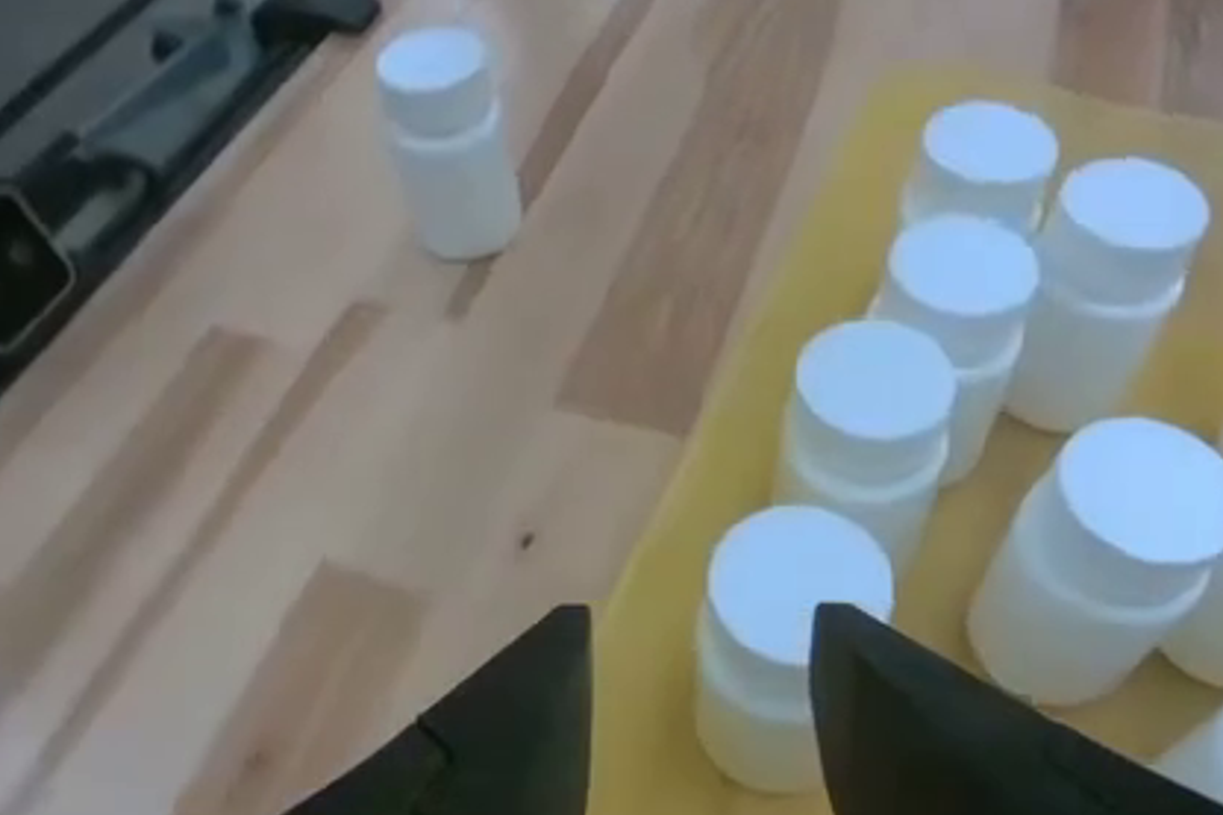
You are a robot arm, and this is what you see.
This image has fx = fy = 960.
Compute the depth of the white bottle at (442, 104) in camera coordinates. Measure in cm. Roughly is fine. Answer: approx. 30 cm
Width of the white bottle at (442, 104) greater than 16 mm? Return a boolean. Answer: true
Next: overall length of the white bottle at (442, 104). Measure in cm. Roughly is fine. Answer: approx. 8 cm
